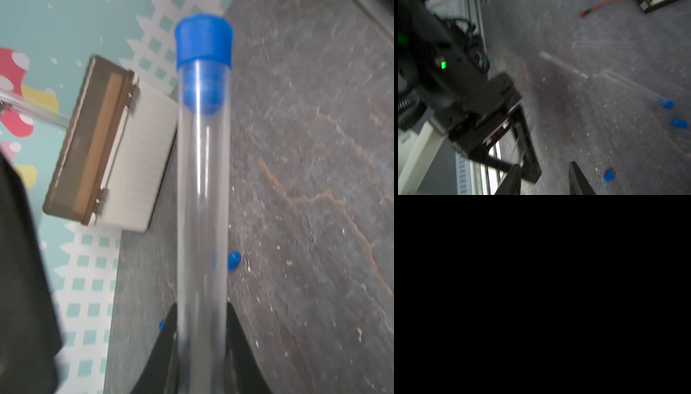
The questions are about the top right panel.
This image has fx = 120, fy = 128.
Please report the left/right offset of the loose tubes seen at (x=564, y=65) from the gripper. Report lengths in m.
right 0.056
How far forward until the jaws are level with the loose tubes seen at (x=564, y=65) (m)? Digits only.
0.283
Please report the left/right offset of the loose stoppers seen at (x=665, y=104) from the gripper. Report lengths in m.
right 0.274
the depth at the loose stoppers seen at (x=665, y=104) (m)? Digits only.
0.271
